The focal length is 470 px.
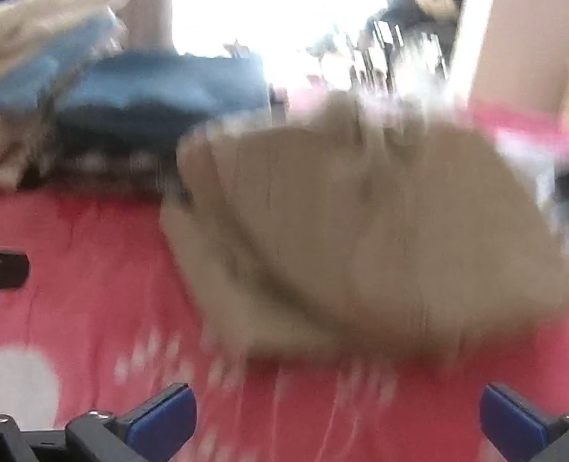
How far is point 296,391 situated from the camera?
11.25 inches

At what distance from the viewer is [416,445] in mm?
251

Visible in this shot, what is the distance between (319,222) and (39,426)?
0.224m

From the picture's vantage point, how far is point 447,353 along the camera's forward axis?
0.960 feet

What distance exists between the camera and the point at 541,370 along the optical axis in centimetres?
30.5

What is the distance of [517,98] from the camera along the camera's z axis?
164.1 cm

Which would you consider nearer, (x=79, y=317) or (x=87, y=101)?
(x=79, y=317)

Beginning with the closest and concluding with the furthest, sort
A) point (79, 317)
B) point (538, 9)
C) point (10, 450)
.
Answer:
1. point (10, 450)
2. point (79, 317)
3. point (538, 9)

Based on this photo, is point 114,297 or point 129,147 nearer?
point 114,297

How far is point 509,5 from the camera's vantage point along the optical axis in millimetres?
1490

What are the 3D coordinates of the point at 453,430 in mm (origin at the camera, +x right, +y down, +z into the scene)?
(105, 126, 260)

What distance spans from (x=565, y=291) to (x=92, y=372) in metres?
0.328

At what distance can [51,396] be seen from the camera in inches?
10.63

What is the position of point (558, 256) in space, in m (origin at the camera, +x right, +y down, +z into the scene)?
(0.192, 0.015, 0.287)

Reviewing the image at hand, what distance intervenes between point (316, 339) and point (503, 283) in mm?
128

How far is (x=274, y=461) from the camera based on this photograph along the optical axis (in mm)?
242

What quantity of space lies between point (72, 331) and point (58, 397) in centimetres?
6.1

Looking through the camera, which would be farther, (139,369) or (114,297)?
(114,297)

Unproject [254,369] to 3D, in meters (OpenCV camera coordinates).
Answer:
(-0.021, 0.092, 0.300)

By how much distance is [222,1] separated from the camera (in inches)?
86.41

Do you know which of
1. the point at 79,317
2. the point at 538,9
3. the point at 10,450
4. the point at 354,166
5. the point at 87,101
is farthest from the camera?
the point at 538,9

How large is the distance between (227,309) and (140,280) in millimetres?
100

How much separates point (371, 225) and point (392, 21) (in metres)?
2.114
